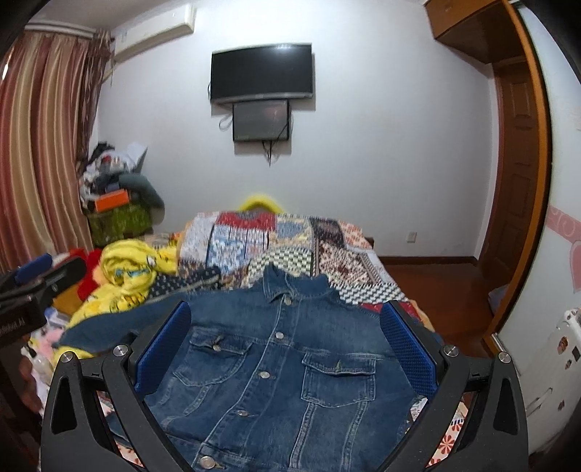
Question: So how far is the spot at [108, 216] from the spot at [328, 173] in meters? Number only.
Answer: 1.62

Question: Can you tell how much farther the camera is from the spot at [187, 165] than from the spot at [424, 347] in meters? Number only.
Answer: 1.48

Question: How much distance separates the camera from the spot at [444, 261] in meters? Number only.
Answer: 1.73

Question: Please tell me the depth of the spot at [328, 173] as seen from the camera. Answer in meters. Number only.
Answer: 1.53

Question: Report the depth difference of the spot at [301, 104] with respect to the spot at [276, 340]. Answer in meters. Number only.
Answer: 0.94

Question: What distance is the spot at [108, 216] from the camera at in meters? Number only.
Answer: 1.24

